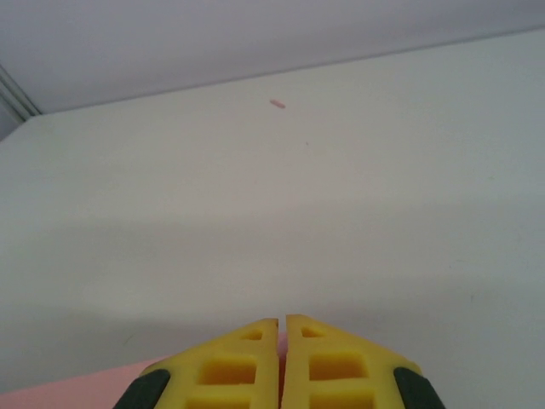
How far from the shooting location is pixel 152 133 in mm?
449

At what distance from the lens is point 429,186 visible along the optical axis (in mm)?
253

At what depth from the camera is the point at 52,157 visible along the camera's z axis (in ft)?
1.611

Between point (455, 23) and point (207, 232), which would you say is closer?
point (207, 232)

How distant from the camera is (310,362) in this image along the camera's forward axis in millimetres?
70

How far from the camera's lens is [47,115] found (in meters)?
0.645

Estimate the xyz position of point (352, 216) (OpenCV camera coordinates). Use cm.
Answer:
(5.9, 0.9, 25.3)

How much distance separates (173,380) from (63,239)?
13.42 inches

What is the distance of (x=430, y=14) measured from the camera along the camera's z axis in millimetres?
418

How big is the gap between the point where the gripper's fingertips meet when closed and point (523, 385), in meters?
0.139

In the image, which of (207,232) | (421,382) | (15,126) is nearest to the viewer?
(421,382)

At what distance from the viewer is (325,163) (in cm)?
30.5

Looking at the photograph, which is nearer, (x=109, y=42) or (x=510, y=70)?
(x=510, y=70)

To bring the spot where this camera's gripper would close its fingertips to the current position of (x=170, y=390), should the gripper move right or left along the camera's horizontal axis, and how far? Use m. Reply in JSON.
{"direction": "left", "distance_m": 0.019}

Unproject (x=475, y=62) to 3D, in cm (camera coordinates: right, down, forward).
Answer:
(21.5, -15.1, 35.1)

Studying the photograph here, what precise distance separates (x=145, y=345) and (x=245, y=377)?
0.600ft

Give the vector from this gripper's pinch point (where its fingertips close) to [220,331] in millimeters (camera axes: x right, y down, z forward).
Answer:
(-36, 47, 123)

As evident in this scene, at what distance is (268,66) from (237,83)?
0.187 feet

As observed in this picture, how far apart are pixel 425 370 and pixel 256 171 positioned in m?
0.217

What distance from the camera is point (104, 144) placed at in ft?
1.539

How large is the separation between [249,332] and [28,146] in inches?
25.17

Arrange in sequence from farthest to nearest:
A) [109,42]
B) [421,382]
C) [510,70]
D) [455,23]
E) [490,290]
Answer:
[109,42] → [455,23] → [510,70] → [490,290] → [421,382]

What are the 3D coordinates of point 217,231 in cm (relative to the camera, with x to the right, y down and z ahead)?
(-4.8, 2.3, 28.3)

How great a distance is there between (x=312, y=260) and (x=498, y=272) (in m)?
0.113

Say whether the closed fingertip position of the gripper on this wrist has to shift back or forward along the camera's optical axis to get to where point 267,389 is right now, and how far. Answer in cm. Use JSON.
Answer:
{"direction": "back", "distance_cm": 3.6}

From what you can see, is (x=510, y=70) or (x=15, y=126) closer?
(x=510, y=70)

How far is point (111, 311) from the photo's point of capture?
254mm
